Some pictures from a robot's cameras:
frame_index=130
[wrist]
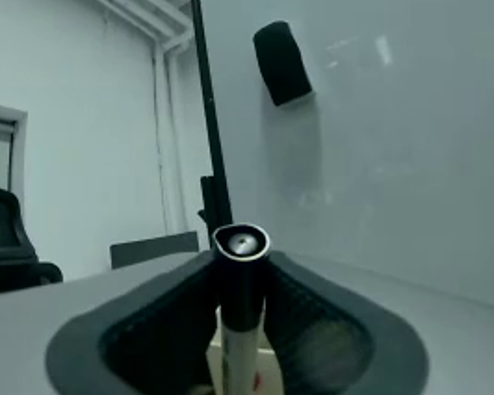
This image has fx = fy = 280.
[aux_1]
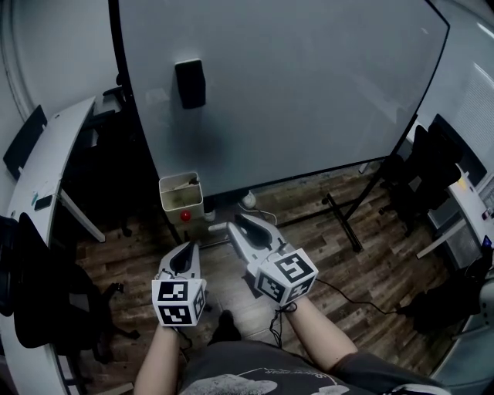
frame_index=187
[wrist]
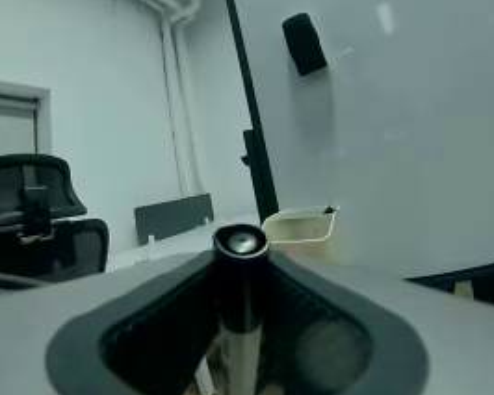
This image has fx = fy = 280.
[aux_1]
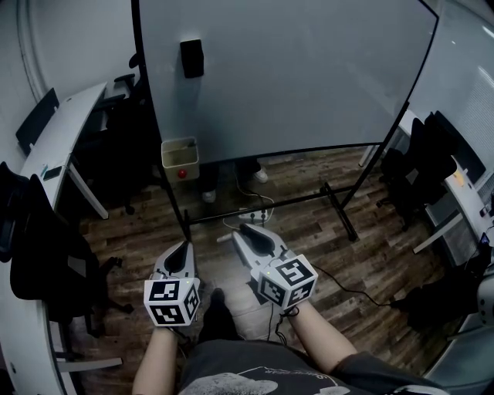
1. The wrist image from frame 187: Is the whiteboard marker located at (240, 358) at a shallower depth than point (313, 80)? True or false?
true
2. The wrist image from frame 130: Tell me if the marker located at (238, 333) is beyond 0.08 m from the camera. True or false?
true
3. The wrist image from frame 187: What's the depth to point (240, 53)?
Looks like 0.519 m.
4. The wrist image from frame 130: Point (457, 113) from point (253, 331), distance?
roughly 0.292 m
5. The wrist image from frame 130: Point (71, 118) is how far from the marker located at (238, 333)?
About 1.956 m, straight-line.
